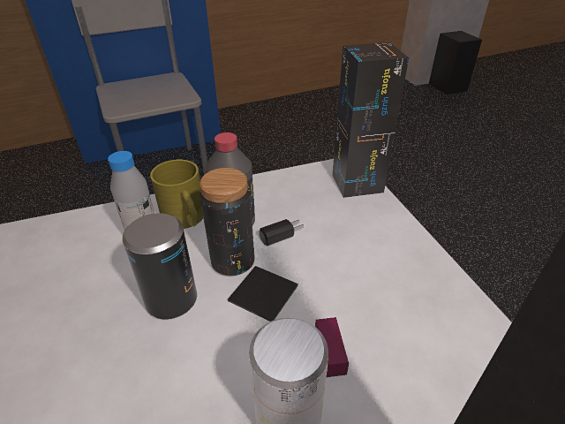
Operator: Depth of the box near x=367, y=116 from the viewer?
(a) 124.9 centimeters
(b) 60.6 centimeters
Robot: (b) 60.6 centimeters
Operator: So how much further back is the mug near x=178, y=193 than pixel x=365, y=331, then?
(a) 44.1 centimeters
(b) 10.3 centimeters
(c) 16.7 centimeters
(d) 27.2 centimeters
Robot: (b) 10.3 centimeters
Operator: Work out how far pixel x=290, y=374 is from the camera's viewpoint.
(a) 32.1 centimeters
(b) 7.7 centimeters
(c) 20.0 centimeters
(d) 12.4 centimeters
Robot: (a) 32.1 centimeters
Operator: Pixel x=256, y=223 — depth?
(a) 39.2 centimeters
(b) 64.6 centimeters
Robot: (b) 64.6 centimeters
Operator: Tell me the distance between the mug near x=178, y=193 and the jar near x=228, y=220.
(a) 45.8 centimeters
(b) 25.2 centimeters
(c) 13.9 centimeters
(d) 7.6 centimeters
Robot: (c) 13.9 centimeters
